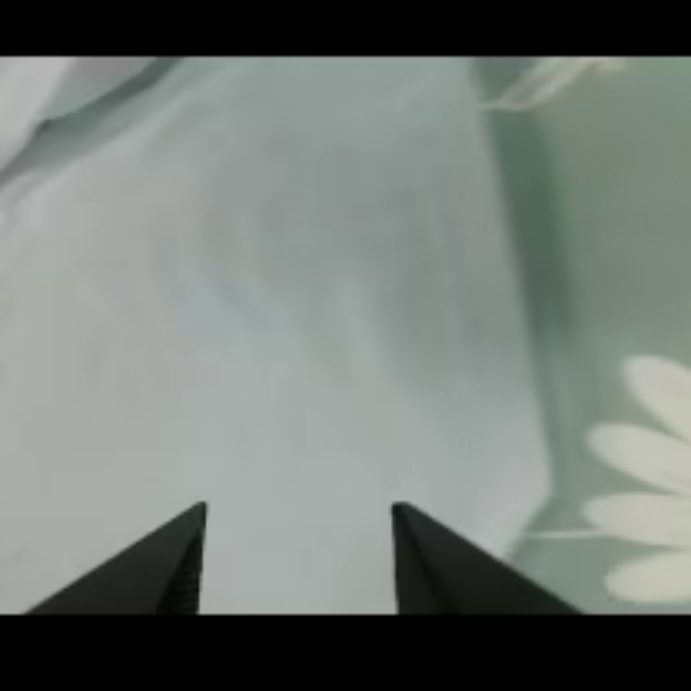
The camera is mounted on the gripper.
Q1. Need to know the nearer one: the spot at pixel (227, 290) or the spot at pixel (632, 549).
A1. spot at pixel (632, 549)

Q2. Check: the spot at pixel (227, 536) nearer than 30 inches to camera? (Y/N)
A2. Y

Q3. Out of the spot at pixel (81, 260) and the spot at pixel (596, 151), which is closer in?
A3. spot at pixel (596, 151)

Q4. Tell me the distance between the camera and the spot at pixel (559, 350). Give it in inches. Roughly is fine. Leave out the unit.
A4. 8

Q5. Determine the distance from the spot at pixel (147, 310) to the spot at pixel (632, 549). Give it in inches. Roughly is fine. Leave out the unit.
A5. 7

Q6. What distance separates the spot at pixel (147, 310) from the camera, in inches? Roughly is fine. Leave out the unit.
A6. 11

